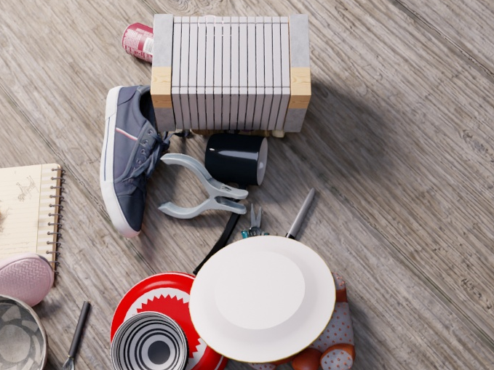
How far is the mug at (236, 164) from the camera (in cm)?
116.0
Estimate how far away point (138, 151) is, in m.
1.127
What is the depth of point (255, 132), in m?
1.165
